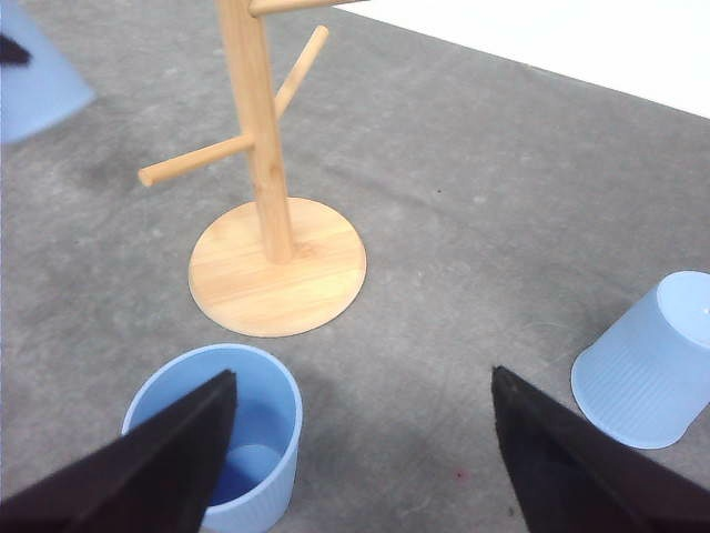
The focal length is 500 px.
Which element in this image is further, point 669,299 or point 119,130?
point 119,130

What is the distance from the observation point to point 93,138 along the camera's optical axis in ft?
1.81

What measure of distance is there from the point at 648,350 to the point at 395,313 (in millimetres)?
182

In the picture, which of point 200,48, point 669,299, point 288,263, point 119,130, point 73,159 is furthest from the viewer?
point 200,48

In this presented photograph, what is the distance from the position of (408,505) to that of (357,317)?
0.15m

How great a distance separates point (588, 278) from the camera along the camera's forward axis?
44.2cm

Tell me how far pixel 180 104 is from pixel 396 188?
28.5 centimetres

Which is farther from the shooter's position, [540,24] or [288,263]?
[540,24]

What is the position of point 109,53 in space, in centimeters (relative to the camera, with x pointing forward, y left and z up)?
(66.5, 33.6, 27.8)

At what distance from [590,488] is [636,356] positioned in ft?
0.88

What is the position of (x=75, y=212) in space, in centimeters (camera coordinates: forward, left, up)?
(47.8, 27.4, 5.0)

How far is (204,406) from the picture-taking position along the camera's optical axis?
0.337ft

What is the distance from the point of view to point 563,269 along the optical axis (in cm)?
44.8

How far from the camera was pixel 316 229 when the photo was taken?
1.495 feet

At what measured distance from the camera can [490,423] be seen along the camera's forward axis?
1.167ft

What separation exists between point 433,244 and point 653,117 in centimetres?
35.1

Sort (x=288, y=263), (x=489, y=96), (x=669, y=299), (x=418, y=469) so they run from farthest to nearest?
(x=489, y=96), (x=288, y=263), (x=418, y=469), (x=669, y=299)

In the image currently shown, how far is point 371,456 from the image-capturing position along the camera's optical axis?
338mm

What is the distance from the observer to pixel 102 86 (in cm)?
61.7

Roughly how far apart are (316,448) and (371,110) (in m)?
0.40

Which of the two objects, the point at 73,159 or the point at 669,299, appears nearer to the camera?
the point at 669,299

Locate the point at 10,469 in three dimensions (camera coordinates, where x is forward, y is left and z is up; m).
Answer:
(0.327, 0.232, -0.134)

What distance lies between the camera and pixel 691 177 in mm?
533
